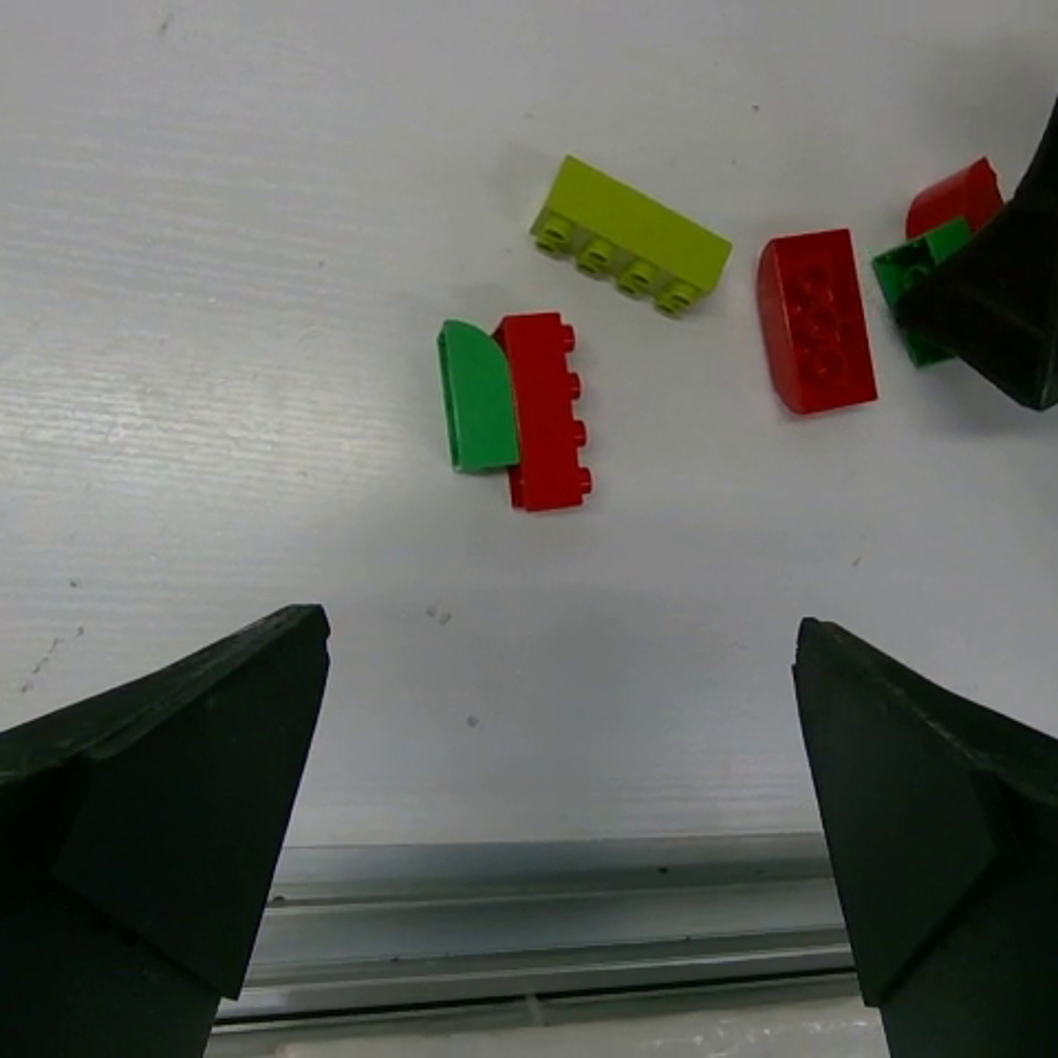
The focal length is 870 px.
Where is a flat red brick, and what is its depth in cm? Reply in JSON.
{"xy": [816, 320], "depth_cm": 31.9}
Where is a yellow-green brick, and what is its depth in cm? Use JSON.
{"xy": [633, 234], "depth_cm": 28.4}
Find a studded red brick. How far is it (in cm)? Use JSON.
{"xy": [549, 411], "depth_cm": 28.0}
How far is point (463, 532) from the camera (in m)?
0.306
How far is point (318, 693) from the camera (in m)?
0.149
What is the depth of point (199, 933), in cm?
10.4
